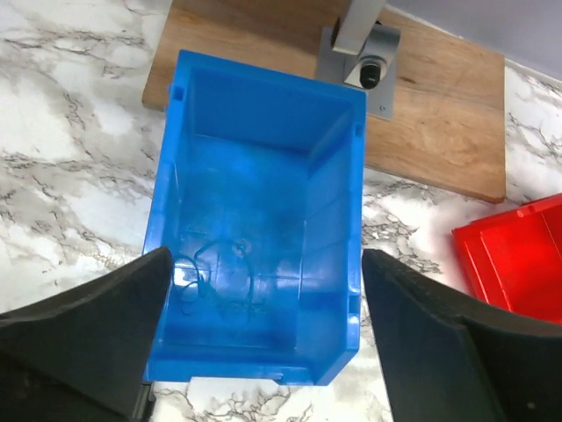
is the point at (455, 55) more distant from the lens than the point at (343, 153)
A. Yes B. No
A
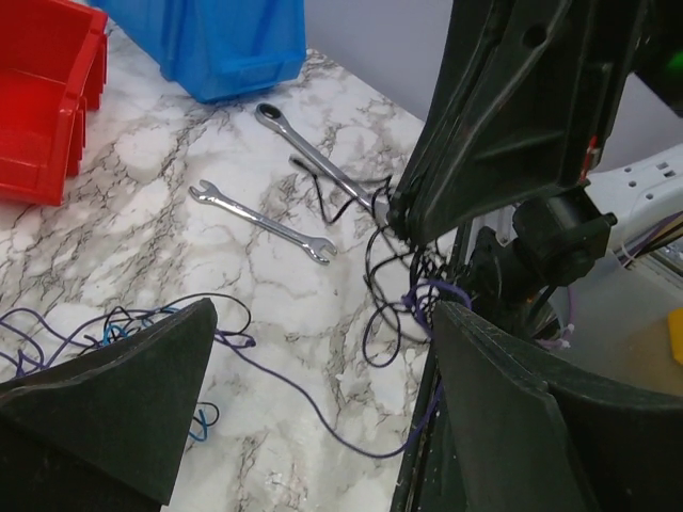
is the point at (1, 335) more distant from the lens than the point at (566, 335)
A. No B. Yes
A
